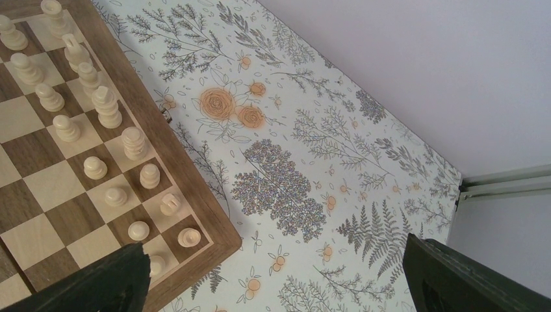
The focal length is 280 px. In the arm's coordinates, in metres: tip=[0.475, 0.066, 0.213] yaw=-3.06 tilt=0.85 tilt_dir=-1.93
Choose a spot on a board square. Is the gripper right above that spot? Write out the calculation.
Board square: pixel (75, 219)
Going straight down, the gripper lands at: (199, 250)
Error right in the picture ≈ -0.096 m
Error up in the picture ≈ 0.023 m
Picture right, in the arm's axes = (cos(yaw), sin(yaw)) = (cos(-3.06), sin(-3.06)) = (-0.997, -0.082)
Picture up, in the arm's axes = (-sin(yaw), cos(yaw)) = (0.082, -0.997)
Move = error right × picture right + error up × picture up = -0.096 × (-0.997, -0.082) + 0.023 × (0.082, -0.997) = (0.098, -0.015) m
New position = tip + move = (0.475, 0.066) + (0.098, -0.015) = (0.573, 0.051) m
Length of the move = √(0.098² + (-0.015)²) = 0.099 m
Lined up (within 0.02 m)? 0.099 ≥ 0.02, so no
